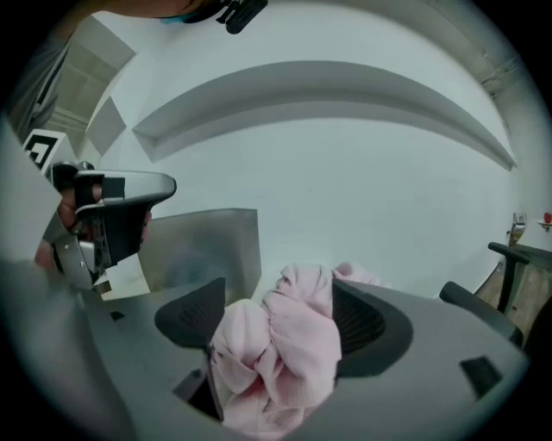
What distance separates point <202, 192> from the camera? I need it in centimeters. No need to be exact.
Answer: 47 cm
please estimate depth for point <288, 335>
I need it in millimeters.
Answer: 123 mm
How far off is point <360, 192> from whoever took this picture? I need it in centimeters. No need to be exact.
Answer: 41 cm
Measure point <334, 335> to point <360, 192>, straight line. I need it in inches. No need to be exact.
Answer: 17 in
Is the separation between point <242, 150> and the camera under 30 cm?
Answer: no
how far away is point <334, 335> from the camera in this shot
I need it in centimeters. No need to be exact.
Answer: 11 cm
